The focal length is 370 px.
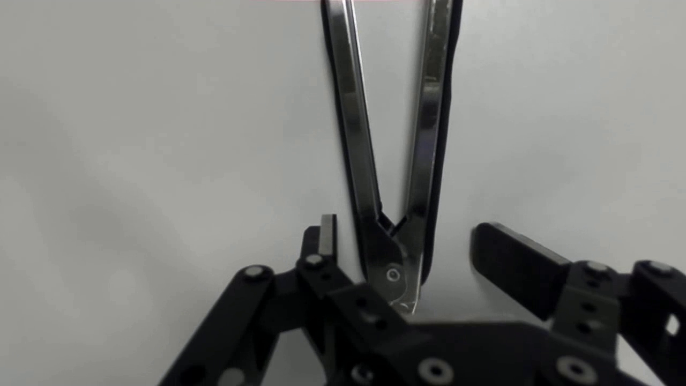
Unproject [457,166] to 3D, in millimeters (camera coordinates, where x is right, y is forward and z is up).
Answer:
(50, 153, 11)

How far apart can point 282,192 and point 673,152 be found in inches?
6.13

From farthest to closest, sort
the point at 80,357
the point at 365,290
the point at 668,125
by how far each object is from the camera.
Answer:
the point at 80,357, the point at 668,125, the point at 365,290

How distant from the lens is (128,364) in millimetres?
196

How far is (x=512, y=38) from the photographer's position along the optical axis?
0.143 m

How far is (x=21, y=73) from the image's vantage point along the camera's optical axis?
7.21 inches

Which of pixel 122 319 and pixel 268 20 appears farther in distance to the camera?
pixel 122 319

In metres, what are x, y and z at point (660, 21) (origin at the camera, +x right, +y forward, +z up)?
(0.117, 0.134, 0.062)

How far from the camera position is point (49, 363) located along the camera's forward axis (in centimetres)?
20.6

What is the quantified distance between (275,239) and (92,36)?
0.425 ft

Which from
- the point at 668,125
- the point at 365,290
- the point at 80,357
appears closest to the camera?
the point at 365,290

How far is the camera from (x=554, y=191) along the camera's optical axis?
14.8cm

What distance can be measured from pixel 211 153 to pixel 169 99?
0.105ft

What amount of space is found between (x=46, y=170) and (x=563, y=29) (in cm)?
24.6

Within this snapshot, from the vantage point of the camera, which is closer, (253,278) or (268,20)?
(253,278)

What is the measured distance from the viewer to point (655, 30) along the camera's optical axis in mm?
134

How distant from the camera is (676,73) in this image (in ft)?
0.443

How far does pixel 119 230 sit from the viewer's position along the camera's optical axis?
186 millimetres

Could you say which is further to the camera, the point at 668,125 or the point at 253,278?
the point at 668,125

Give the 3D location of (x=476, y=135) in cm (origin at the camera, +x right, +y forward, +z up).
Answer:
(5.7, 15.0, 2.3)

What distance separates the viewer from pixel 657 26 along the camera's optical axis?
0.134m

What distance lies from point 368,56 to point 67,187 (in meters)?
0.164

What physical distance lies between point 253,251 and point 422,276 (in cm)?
7.9
